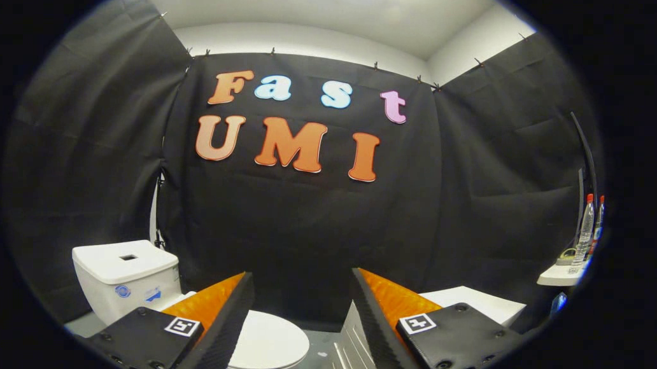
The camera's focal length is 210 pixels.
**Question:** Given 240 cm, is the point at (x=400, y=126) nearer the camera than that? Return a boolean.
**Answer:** True

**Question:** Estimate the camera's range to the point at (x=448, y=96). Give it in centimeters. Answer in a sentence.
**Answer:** The point at (x=448, y=96) sits 119.6 cm from the camera.

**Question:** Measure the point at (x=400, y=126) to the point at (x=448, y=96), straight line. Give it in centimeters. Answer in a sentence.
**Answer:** From the point at (x=400, y=126) to the point at (x=448, y=96) it is 52.3 cm.

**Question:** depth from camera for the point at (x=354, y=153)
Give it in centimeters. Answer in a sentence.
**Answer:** The estimated depth of the point at (x=354, y=153) from the camera is 113.3 cm.

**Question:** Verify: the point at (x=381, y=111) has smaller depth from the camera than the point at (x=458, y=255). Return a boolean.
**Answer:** False

